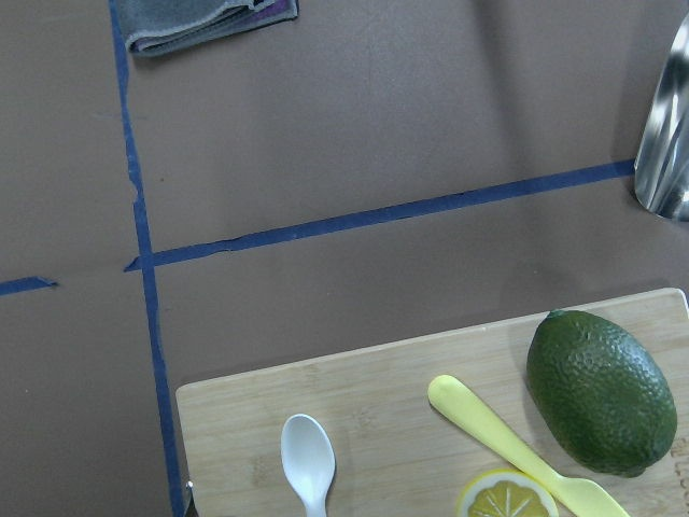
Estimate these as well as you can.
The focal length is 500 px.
[INFO] the surface at (4, 231) vs the surface at (524, 280) closest: surface at (524, 280)
[INFO] the surface at (501, 385) depth (m): 0.31
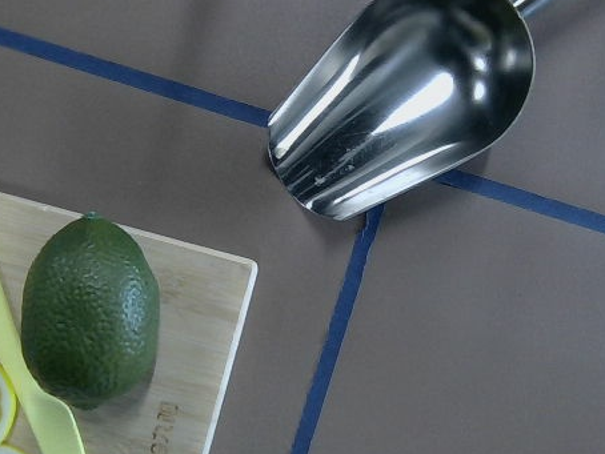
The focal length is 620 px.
[INFO] the surface at (115, 376) vs the surface at (571, 332) closest: surface at (115, 376)
[INFO] the surface at (428, 24) depth (m): 0.33
